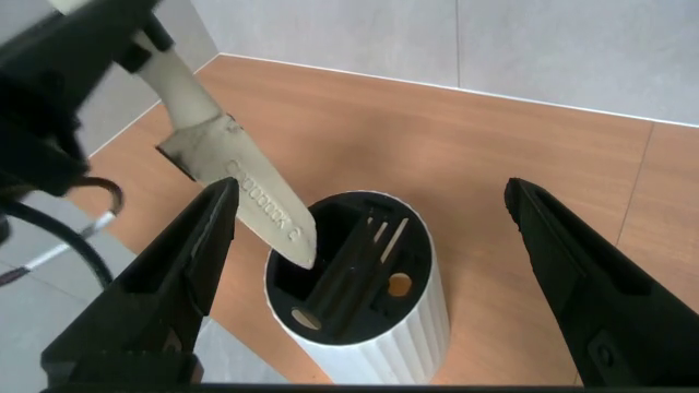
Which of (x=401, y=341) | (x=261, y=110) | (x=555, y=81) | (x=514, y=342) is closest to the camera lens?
(x=401, y=341)

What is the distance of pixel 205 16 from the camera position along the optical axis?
104.0 centimetres

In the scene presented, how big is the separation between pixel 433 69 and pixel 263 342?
1.952 feet

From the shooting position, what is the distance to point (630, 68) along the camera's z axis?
52.6 centimetres

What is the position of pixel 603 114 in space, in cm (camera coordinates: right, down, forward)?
(43.1, -14.0, 60.3)

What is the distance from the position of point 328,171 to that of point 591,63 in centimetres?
47.2

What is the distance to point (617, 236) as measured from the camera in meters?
0.49

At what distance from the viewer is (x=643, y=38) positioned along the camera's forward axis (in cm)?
49.2

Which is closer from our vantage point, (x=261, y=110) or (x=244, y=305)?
(x=244, y=305)

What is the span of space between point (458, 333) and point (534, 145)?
13.82 inches

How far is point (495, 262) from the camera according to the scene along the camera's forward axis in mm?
498

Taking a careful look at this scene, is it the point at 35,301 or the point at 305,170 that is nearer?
the point at 305,170

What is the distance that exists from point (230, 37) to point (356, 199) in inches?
35.71

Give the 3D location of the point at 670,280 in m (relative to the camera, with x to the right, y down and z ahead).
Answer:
(0.392, 0.102, 0.436)

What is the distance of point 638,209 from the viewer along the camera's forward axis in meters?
0.51

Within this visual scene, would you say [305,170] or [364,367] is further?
[305,170]

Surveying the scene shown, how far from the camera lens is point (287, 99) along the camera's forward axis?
2.963 feet

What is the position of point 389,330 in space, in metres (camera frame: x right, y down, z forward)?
(0.031, 0.101, 0.271)

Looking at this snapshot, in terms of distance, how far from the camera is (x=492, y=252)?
509mm

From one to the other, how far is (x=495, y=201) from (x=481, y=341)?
223mm

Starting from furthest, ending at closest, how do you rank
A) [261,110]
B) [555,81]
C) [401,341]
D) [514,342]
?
[261,110], [555,81], [514,342], [401,341]

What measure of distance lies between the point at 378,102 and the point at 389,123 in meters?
0.09

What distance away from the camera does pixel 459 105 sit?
0.72 meters
